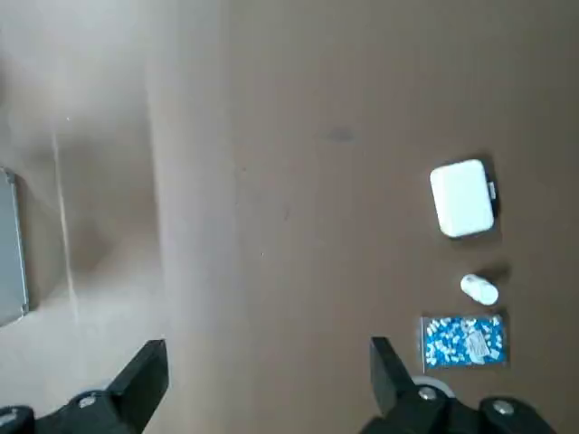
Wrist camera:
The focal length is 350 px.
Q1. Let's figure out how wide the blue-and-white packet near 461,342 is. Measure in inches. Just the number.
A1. 3

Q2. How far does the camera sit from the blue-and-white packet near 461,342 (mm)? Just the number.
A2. 565

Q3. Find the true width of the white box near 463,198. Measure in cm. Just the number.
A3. 11

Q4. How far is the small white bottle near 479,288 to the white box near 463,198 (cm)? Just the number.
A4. 14

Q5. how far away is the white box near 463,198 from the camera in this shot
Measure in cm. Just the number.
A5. 52

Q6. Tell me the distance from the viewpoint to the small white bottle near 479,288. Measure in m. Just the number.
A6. 0.52

